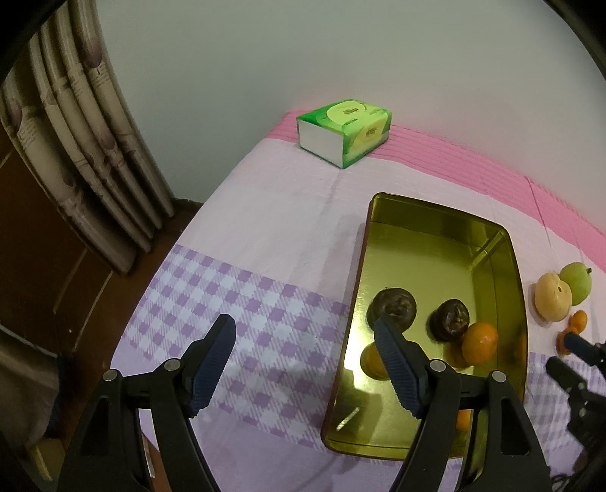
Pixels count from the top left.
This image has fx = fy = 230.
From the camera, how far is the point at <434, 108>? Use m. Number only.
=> 0.328
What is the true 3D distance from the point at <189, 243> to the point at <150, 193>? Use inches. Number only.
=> 32.1
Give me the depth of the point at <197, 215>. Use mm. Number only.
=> 288
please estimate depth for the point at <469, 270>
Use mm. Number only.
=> 220
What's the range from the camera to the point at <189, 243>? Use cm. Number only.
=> 26.3
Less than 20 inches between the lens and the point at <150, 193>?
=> no
